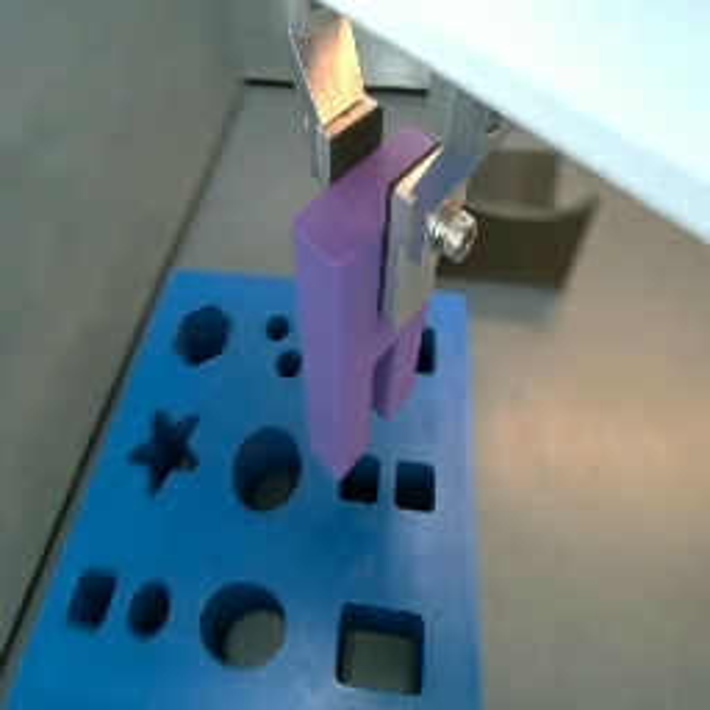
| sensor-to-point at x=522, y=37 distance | 0.068 m |
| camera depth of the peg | 0.136 m |
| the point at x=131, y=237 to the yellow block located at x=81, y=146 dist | not in view |
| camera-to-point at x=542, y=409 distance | 0.332 m |
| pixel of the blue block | x=167, y=569 |
